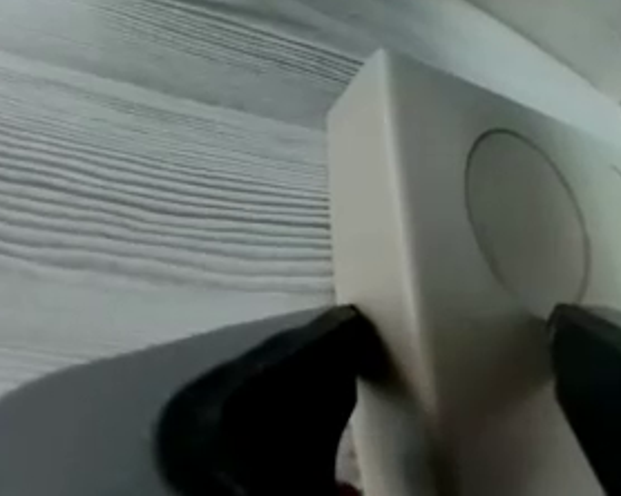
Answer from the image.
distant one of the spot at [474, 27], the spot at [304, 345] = spot at [474, 27]
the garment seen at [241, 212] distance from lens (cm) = Garment not visible.
